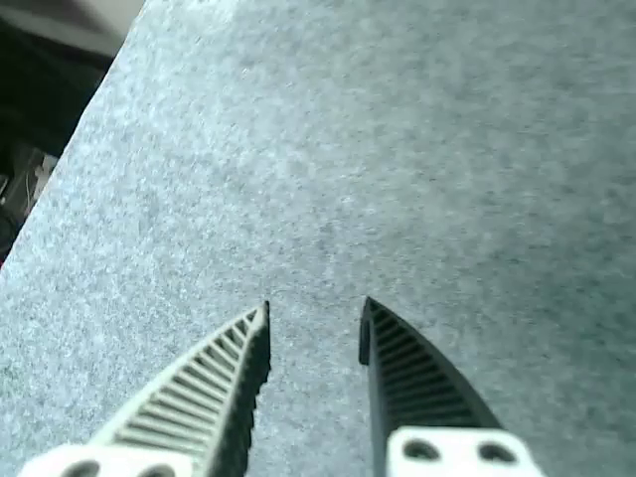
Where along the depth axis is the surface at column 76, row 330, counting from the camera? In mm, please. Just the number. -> 291
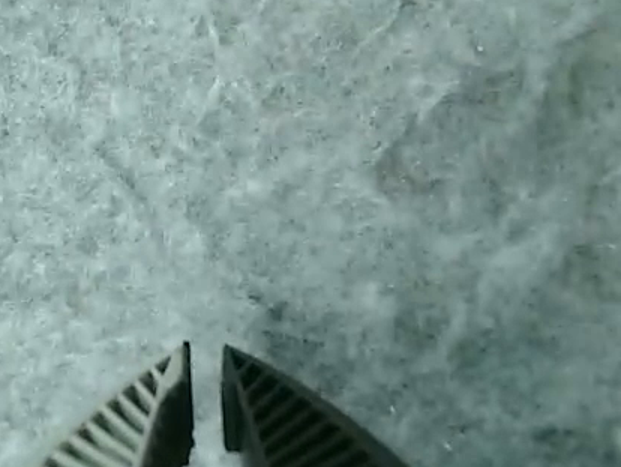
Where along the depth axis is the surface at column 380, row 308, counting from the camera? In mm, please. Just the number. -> 153
